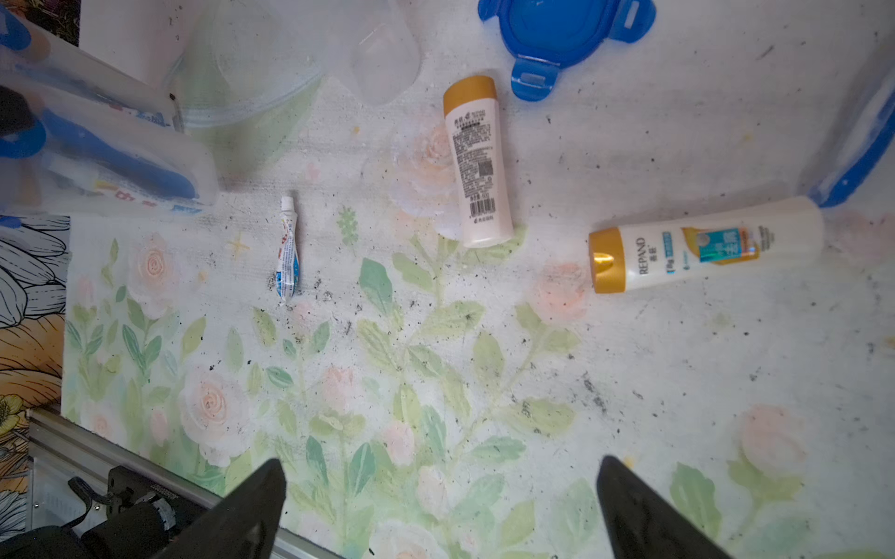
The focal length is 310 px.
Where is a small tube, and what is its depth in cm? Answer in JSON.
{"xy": [287, 246], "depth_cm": 30.5}
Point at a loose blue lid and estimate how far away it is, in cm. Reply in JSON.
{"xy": [567, 28], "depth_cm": 23.4}
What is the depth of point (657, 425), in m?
0.232
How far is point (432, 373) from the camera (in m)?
0.283
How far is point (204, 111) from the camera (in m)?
0.354
